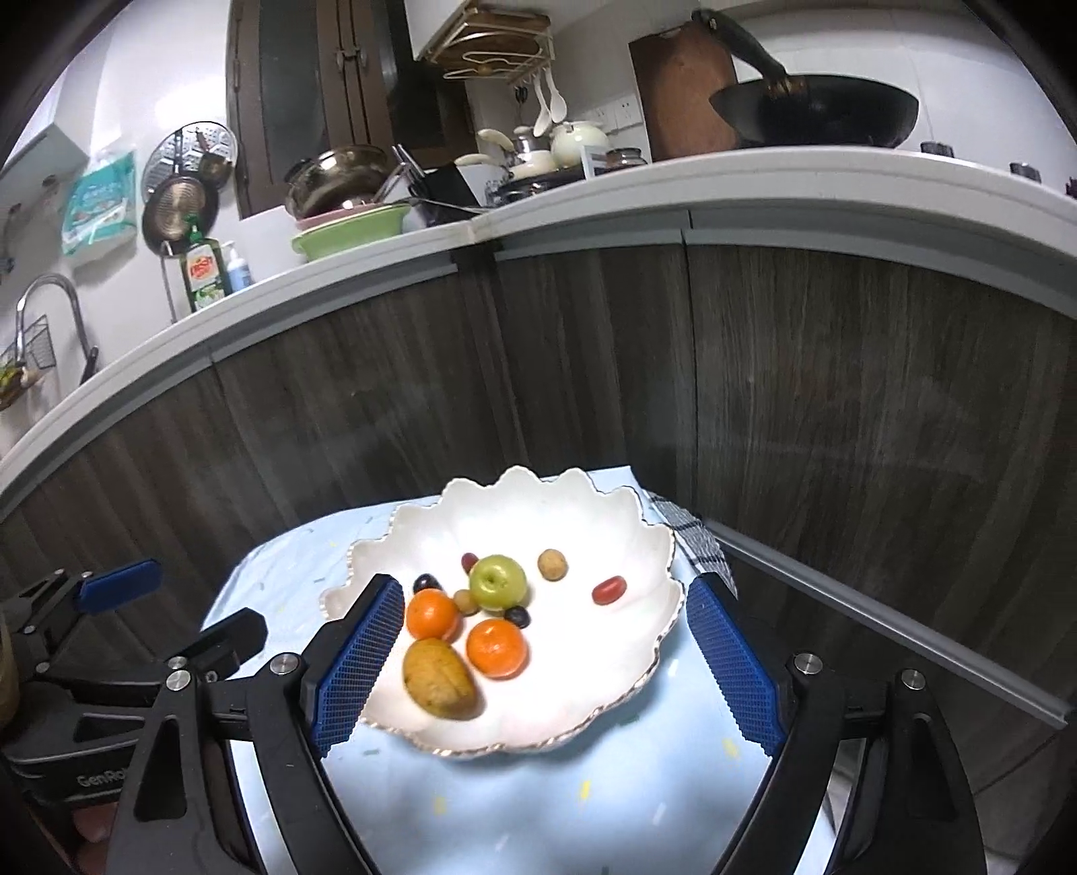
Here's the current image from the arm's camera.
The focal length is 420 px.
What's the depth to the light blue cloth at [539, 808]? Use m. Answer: That's 0.193 m.
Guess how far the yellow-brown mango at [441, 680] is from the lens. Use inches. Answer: That's 9.9 in.
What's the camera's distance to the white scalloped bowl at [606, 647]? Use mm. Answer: Depth: 288 mm.
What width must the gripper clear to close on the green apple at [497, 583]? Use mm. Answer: Roughly 47 mm.
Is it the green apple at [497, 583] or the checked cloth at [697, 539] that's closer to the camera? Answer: the green apple
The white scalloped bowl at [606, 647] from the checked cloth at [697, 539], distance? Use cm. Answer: Approximately 15.3 cm.
